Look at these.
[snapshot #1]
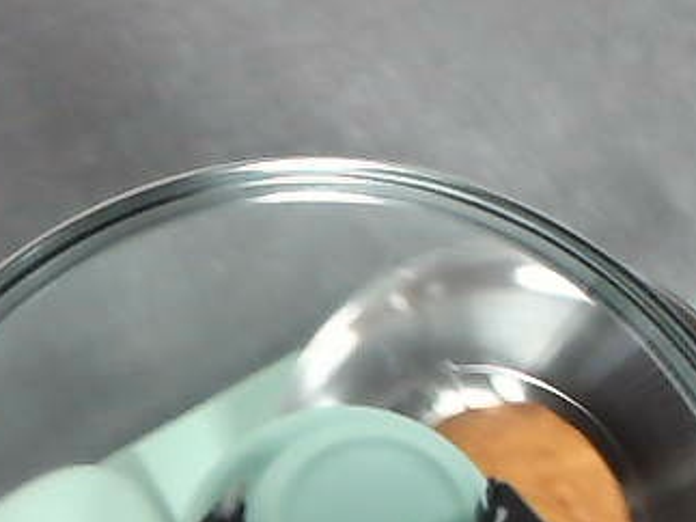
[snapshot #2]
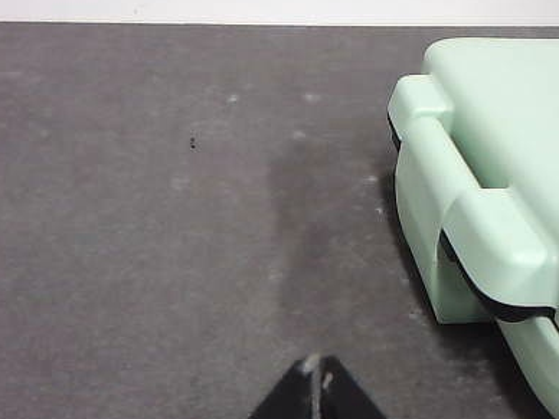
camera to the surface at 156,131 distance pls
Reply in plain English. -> 0.476 m from the camera.
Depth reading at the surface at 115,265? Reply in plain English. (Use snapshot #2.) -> 0.342 m or so.
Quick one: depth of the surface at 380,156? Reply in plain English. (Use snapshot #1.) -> The camera is 0.476 m from the surface at 380,156.
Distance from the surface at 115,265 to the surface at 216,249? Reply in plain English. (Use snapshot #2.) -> Around 0.052 m.
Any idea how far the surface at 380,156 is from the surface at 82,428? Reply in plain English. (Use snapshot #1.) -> Somewhere around 0.316 m.
